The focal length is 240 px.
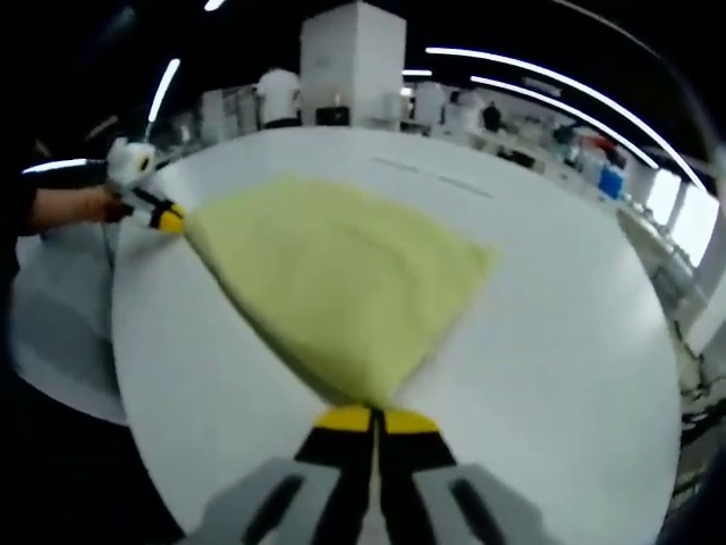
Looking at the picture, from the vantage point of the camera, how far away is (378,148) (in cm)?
63.4

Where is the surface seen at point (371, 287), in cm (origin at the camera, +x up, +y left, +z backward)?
(0.5, 0.1, -17.9)

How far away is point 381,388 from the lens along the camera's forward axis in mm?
126

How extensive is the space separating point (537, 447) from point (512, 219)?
0.33 metres

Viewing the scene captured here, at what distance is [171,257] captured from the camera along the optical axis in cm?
22.5

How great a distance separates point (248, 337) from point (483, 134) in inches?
104.86

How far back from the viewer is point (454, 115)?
1771 mm

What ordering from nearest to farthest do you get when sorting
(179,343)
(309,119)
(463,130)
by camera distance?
(179,343), (463,130), (309,119)

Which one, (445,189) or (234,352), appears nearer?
(234,352)

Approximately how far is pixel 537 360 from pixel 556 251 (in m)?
0.22

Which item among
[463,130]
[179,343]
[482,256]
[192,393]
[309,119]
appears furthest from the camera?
[309,119]

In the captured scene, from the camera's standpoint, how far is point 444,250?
23.2 centimetres

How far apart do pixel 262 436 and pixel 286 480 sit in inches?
3.00

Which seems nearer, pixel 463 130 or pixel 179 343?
pixel 179 343

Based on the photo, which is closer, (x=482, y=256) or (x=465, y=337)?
(x=465, y=337)

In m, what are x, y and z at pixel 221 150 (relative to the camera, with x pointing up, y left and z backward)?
(0.730, 0.764, -0.868)

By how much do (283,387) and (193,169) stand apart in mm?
947

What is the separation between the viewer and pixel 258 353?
147 millimetres

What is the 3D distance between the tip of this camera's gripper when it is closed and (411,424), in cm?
4.1

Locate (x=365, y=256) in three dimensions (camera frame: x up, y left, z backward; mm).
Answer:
(33, 6, -208)

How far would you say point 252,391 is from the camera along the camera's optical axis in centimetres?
12.8

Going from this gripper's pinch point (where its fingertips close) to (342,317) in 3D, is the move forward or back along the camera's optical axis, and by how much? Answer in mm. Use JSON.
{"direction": "forward", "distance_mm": 31}

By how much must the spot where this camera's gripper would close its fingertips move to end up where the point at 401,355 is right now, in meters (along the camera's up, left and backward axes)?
(0.017, -0.006, -0.015)

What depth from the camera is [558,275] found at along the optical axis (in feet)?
0.75

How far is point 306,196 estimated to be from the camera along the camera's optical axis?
32.1 cm

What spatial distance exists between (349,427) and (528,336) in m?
0.16

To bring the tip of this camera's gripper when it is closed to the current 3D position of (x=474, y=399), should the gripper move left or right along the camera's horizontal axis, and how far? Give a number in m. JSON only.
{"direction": "right", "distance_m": 0.054}
